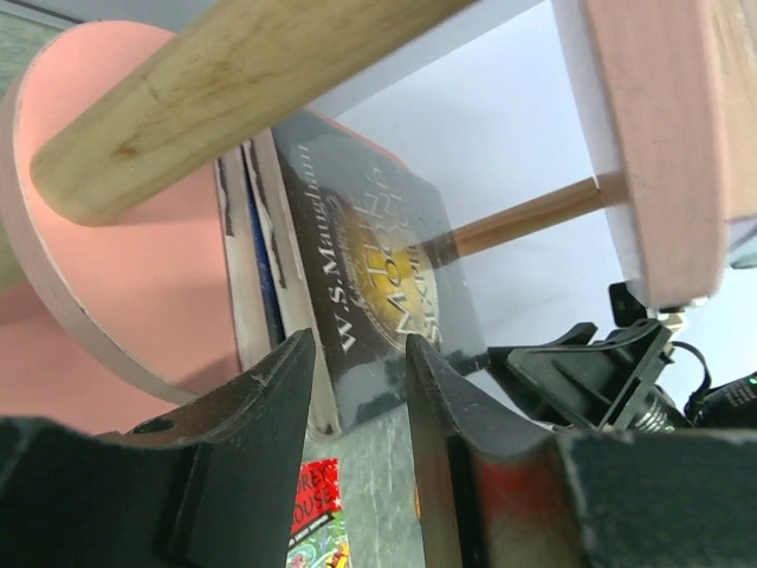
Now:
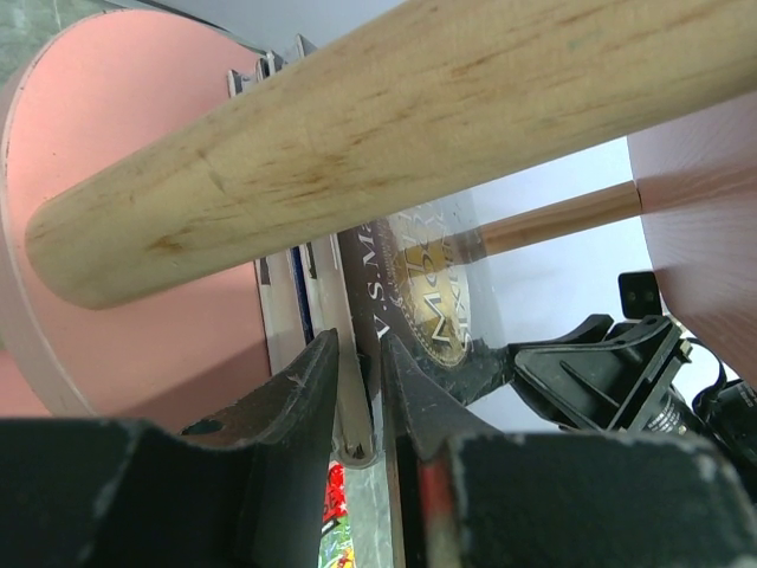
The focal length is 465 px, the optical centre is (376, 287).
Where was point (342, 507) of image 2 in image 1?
[337, 502]
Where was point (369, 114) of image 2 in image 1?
[239, 29]
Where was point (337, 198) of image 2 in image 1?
[230, 96]
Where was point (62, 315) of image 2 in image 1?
[54, 223]
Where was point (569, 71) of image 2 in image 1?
out of view
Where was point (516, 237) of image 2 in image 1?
[490, 235]
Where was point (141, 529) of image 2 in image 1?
on the gripper
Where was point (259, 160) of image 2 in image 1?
[178, 73]
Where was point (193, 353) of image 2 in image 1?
[161, 274]
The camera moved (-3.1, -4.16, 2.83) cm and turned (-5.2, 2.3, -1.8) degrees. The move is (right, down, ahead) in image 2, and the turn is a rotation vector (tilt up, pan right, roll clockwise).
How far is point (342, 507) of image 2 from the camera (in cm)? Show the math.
Same point in image 1: (337, 502)
Lens distortion: small
Without the rotation = (337, 502) rotated by (5.2, -2.3, 1.8) degrees = (314, 452)
Parallax in y = 452 - 507 = -55 px
Pixels from centre = 452 - 287 = 165 px
Depth = (focal length * move down - pixels from centre * move ahead) / parallax = (465 * (-4.16) - 165 * 2.83) / (-55) = (-1934.4 - 466.95) / (-55) = -2401.35 / (-55) = 43.7 cm
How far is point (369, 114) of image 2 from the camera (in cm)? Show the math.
Same point in image 1: (239, 29)
Lens distortion: small
Without the rotation = (239, 29) rotated by (5.2, -2.3, 1.8) degrees = (219, -38)
Parallax in y = -38 - 114 = -152 px
Pixels from centre = -38 - 287 = -325 px
Depth = (focal length * move down - pixels from centre * move ahead) / parallax = (465 * (-4.16) - (-325) * 2.83) / (-152) = (-1934.4 - (-919.75)) / (-152) = -1014.65 / (-152) = 6.7 cm
